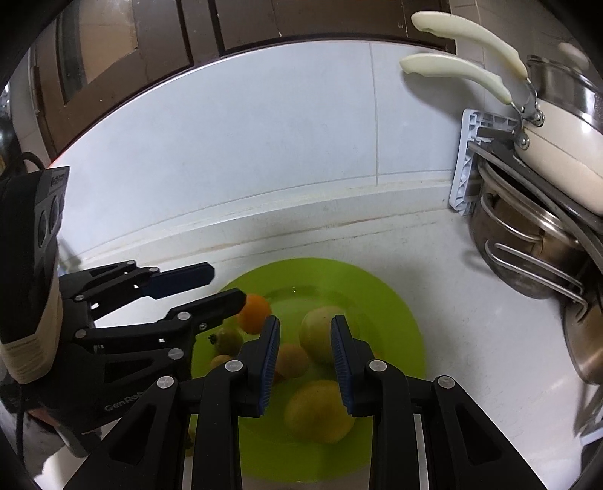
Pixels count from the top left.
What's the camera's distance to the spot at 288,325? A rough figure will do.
~9 inches.
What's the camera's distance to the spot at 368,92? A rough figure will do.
~8 inches.
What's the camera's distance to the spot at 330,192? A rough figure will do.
~12 inches.
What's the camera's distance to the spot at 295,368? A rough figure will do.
~7 inches.
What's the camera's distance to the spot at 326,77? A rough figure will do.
~8 inches.
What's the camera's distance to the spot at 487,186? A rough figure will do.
~8 inches.
